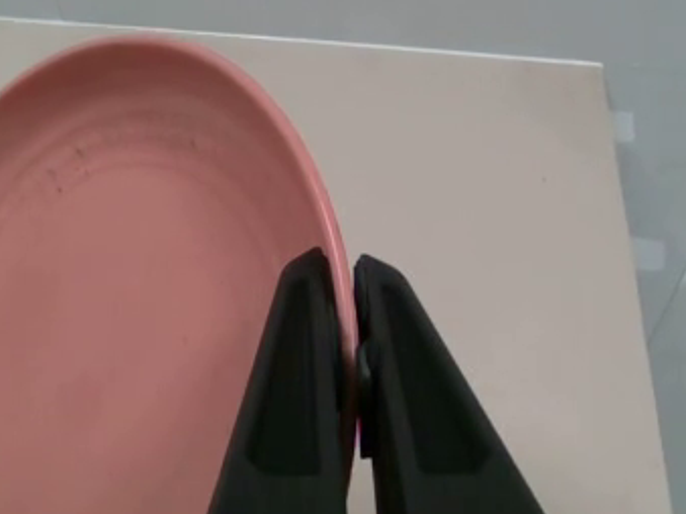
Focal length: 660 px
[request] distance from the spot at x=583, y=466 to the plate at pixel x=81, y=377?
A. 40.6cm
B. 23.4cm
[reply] B
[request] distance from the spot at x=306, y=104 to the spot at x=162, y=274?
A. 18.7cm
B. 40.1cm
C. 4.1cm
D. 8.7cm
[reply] B
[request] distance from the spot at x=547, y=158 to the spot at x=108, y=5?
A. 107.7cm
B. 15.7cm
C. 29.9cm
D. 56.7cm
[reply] D
